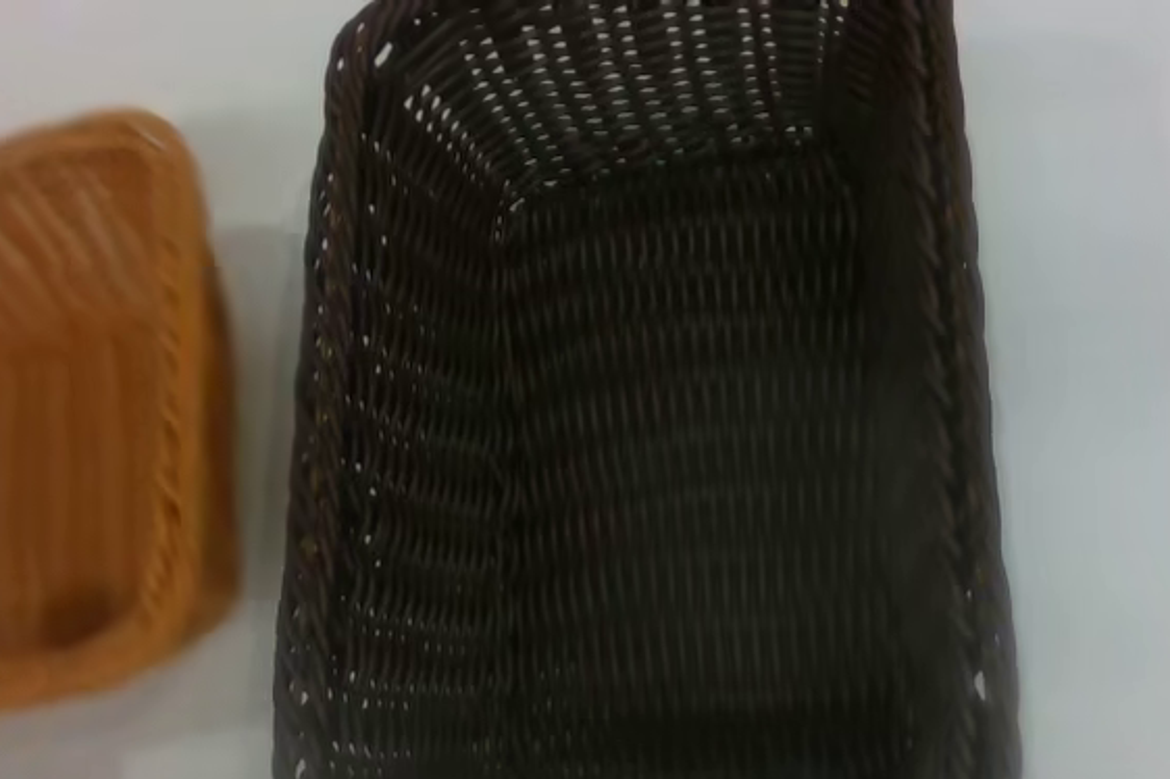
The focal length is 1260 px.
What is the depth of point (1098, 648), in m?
0.38
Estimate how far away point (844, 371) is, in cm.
41.6
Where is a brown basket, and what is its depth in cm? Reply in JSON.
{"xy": [644, 509], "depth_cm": 41.7}
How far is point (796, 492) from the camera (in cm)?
40.8
